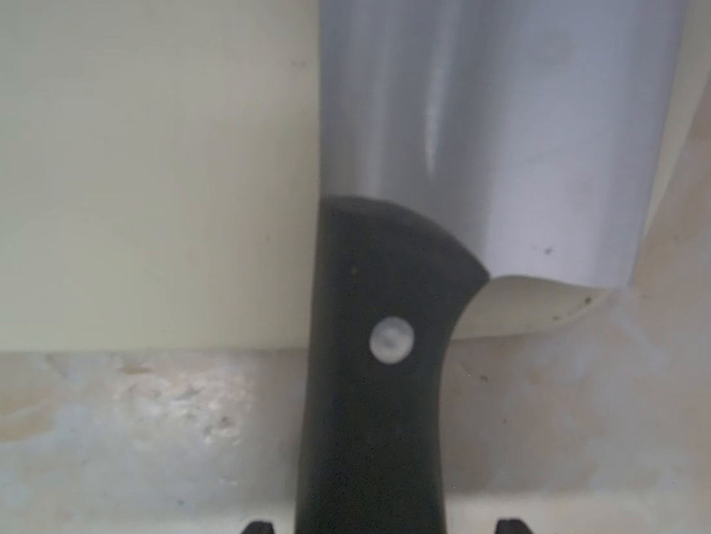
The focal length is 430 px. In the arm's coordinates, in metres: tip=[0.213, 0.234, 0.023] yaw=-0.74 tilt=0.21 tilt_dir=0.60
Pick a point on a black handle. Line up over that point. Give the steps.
Black handle: at (371, 440)
Spot straight below the gripper: (387, 515)
Gap right in the picture ≈ -0.003 m
Gap up in the picture ≈ 0.027 m
Picture right, in the arm's axes = (cos(yaw), sin(yaw)) = (cos(-0.74), sin(-0.74)) = (0.738, -0.674)
Picture up, in the arm's axes = (-sin(yaw), cos(yaw)) = (0.674, 0.738)
Move = gap right × picture right + gap up × picture up = -0.003 × (0.738, -0.674) + 0.027 × (0.674, 0.738) = (0.016, 0.022) m
Target = tip + move = (0.213, 0.234) + (0.016, 0.022) = (0.229, 0.256) m
Distance to move = √(0.016² + 0.022²) = 0.027 m
Lined up before the move (within 0.02 m)? 0.027 ≥ 0.02, so no
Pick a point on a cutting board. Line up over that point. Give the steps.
Cutting board: at (41, 106)
Spot straight below the gripper: (387, 515)
Gap right in the picture ≈ -0.060 m
Gap up in the picture ≈ 0.079 m
Picture right, in the arm's axes = (cos(yaw), sin(yaw)) = (cos(-0.74), sin(-0.74)) = (0.738, -0.674)
Picture up, in the arm's axes = (-sin(yaw), cos(yaw)) = (0.674, 0.738)
Move = gap right × picture right + gap up × picture up = -0.060 × (0.738, -0.674) + 0.079 × (0.674, 0.738) = (0.009, 0.099) m
Target = tip + move = (0.213, 0.234) + (0.009, 0.099) = (0.222, 0.333) m
Distance to move = √(0.009² + 0.099²) = 0.099 m
Lined up before the move (within 0.02 m)? 0.099 ≥ 0.02, so no
